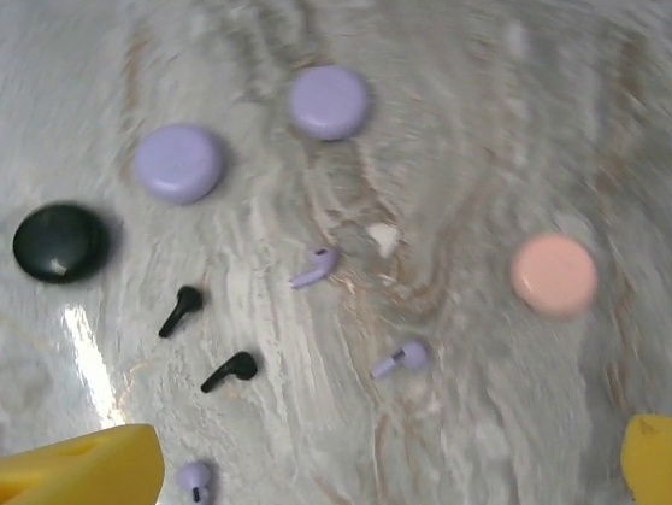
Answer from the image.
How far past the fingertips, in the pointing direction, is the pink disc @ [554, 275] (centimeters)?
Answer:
17 centimeters
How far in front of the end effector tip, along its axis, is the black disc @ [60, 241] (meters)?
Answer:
0.17 meters
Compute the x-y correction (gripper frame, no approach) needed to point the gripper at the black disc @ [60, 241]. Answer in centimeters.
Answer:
left by 18 centimeters, then down by 3 centimeters
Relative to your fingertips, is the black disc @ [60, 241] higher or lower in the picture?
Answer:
higher
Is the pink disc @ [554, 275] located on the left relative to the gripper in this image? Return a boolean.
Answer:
false
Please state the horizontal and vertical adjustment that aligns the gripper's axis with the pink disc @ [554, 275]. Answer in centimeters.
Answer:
right by 10 centimeters, then down by 5 centimeters
